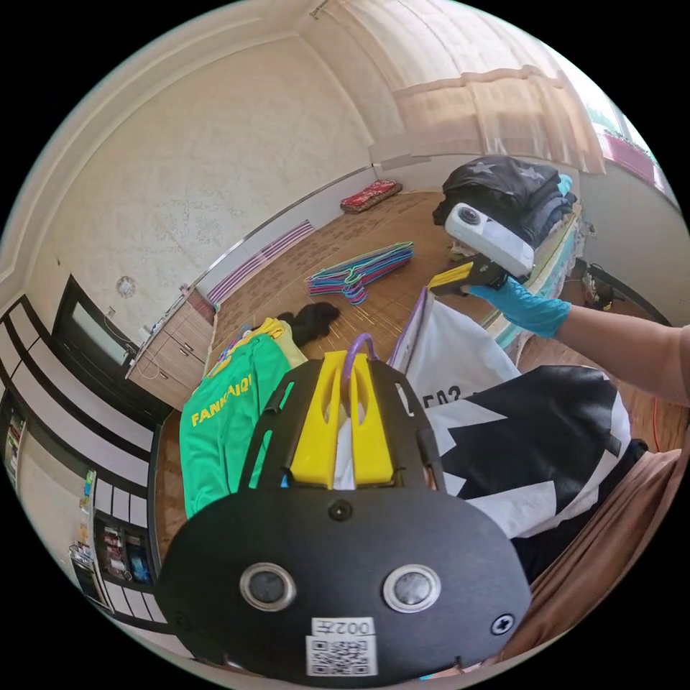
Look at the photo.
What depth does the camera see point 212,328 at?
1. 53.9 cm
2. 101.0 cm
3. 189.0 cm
3. 189.0 cm

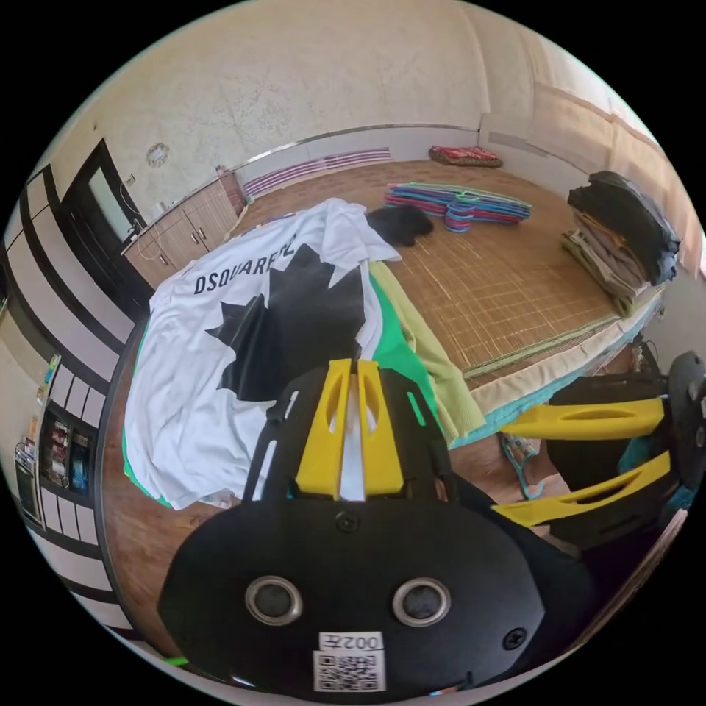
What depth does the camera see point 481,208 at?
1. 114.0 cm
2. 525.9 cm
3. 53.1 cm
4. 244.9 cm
3. 53.1 cm

